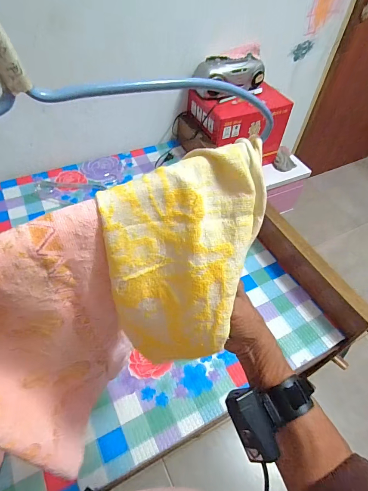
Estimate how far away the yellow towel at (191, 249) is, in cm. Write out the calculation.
Edge pixels: (192, 150), (192, 359)
True size ≈ 21.6 cm
Size in the image = 359 - 150 = 209 px
Focal length ≈ 310 px
Depth = focal length × true size / size in the image = 310 × 21.6 / 209 = 32.0 cm
